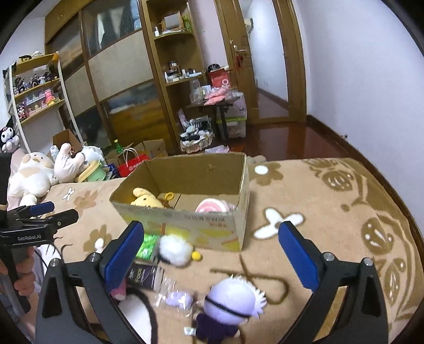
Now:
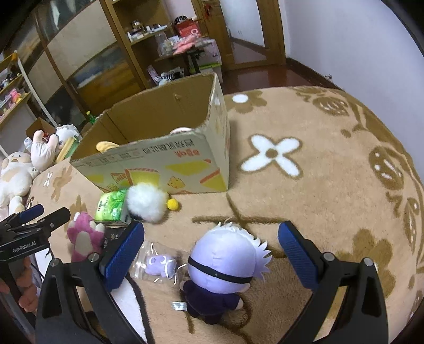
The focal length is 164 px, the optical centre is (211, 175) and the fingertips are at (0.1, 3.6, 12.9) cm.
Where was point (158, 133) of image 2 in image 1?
[187, 191]
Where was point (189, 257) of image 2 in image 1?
[206, 296]
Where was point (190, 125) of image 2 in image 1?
[219, 197]
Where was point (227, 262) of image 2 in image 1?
[235, 302]
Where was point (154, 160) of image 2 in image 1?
[190, 223]
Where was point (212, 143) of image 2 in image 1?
[237, 220]
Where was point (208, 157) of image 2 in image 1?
[232, 230]
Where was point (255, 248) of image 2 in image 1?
[256, 295]
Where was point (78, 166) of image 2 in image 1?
[118, 206]
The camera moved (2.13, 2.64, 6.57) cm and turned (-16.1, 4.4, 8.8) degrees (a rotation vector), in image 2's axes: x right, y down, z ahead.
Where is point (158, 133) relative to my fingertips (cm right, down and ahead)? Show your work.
Match in image 1: (187, 191)
Lens distortion: too large to triangulate
Estimated depth ≈ 32.3 cm
Right of the camera ≈ -11.1 cm
Down from the camera ≈ -8.9 cm
Offset = (right, down, depth) - fingertips = (-11.1, -8.9, 32.3) - (0.1, 3.6, 12.9) = (-11.2, -12.5, 19.4) cm
Between the fingers? no
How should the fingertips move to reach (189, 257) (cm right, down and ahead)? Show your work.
Match in image 1: (206, 296)
Lens distortion: too large to triangulate
Estimated depth ≈ 14.6 cm
Right of the camera ≈ -2.1 cm
Down from the camera ≈ 8.1 cm
Offset = (right, down, depth) - fingertips = (-2.1, 8.1, 14.6) - (0.1, 3.6, 12.9) = (-2.2, 4.5, 1.7) cm
Between the fingers? no
